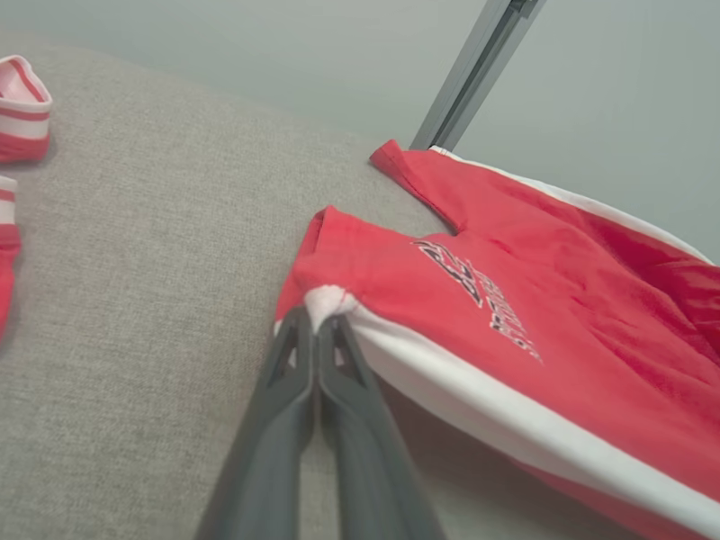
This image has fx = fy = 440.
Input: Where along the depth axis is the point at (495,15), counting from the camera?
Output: 0.571 m
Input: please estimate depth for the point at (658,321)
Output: 0.277 m
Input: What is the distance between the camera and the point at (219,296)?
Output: 0.171 m
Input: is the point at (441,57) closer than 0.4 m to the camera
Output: No
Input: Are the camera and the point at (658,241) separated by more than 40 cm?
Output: No
